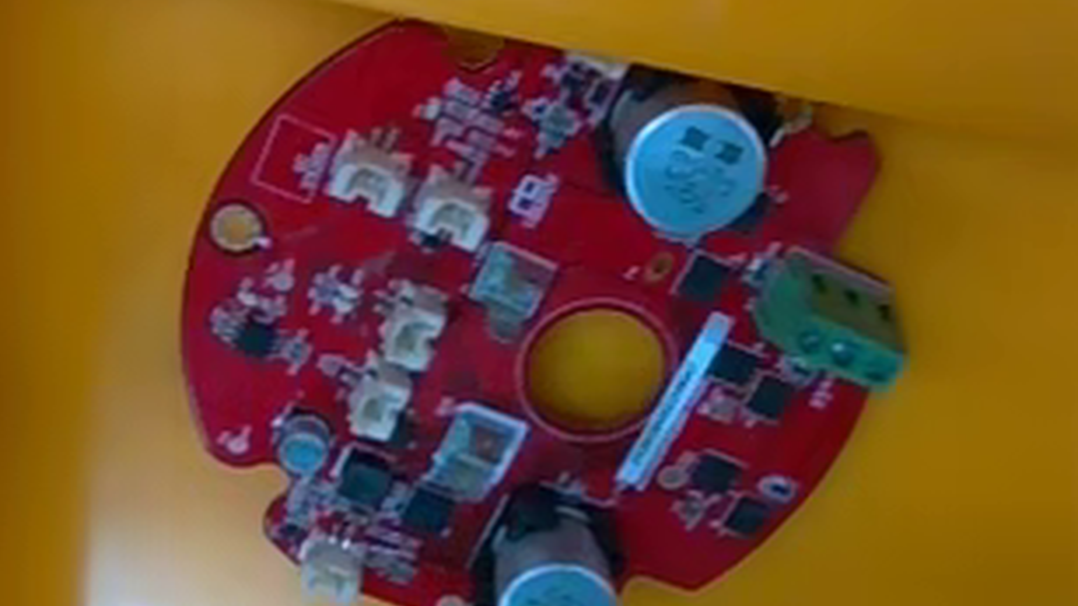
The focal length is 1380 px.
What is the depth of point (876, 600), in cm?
20.4
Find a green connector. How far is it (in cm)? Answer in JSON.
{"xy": [810, 310], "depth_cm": 16.8}
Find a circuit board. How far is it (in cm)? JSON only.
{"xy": [376, 288], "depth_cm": 17.5}
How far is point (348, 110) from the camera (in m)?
0.16
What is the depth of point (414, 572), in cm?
19.5
